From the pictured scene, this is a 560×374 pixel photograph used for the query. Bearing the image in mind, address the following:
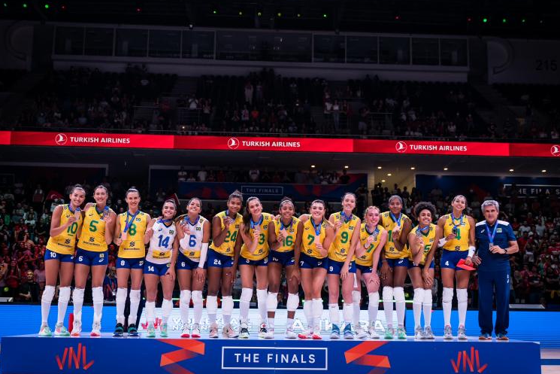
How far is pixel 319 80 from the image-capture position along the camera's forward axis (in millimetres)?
29837

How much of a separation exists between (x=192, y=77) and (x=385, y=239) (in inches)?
942

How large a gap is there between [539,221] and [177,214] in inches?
605

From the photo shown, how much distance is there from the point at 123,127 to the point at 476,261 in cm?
1846

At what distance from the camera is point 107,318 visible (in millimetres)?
12226

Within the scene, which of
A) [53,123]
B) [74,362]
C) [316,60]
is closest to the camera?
[74,362]

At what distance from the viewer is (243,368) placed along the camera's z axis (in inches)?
320

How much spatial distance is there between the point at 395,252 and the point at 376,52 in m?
24.9

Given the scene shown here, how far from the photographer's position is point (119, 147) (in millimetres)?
22700

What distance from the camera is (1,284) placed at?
16507 mm

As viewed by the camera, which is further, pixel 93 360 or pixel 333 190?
pixel 333 190

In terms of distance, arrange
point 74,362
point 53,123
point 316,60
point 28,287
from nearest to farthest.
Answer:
point 74,362 < point 28,287 < point 53,123 < point 316,60

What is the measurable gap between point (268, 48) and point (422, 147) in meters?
12.4

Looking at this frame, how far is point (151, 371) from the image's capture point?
809cm

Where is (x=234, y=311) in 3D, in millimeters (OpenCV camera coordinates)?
(-1040, 2814, 12279)

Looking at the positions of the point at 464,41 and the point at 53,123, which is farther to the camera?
the point at 464,41

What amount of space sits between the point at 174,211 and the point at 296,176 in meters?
17.6

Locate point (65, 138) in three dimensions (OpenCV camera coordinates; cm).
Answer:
(-879, -197, 2226)

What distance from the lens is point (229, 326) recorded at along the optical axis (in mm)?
8482

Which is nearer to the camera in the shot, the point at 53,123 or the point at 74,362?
the point at 74,362

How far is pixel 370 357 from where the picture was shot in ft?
27.0

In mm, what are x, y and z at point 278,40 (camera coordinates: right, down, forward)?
(-85, -8531, 31551)

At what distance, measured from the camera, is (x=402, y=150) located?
75.0ft
